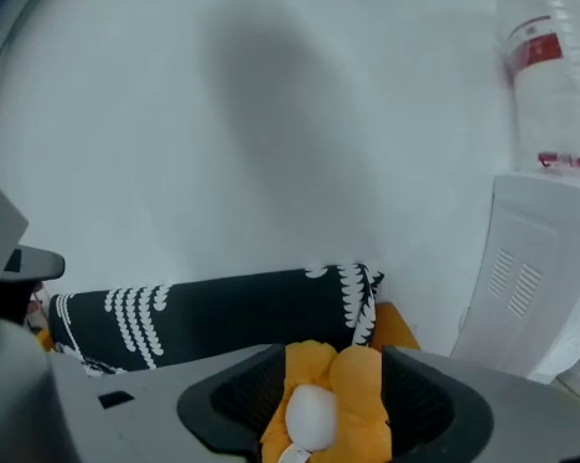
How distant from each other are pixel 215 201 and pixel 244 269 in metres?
0.162

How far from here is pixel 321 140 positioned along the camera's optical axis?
33.5 centimetres

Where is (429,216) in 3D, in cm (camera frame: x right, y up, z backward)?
(29.9, 4.2, -33.7)

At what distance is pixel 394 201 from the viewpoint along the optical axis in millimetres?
343

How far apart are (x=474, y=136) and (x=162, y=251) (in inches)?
30.69

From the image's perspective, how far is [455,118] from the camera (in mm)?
269

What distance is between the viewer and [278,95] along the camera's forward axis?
323 millimetres

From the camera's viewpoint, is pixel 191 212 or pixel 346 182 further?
pixel 191 212

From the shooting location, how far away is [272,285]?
0.387m

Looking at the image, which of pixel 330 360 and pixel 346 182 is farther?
pixel 346 182

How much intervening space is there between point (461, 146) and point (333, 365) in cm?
50.9

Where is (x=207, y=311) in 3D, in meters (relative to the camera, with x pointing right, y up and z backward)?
(-0.193, -0.174, -0.401)

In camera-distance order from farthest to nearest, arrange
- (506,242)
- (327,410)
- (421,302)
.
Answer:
1. (421,302)
2. (506,242)
3. (327,410)

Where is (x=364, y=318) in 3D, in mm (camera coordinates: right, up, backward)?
(143, -172, -322)

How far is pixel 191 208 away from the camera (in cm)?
40.9

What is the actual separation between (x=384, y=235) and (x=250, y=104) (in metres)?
0.376

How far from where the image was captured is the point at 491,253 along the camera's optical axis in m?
0.303

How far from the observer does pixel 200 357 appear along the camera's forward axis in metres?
0.402

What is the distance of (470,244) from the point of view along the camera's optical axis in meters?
0.334

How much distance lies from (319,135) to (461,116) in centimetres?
31.2

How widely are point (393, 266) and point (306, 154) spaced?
0.310m

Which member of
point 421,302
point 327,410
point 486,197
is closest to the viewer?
point 327,410
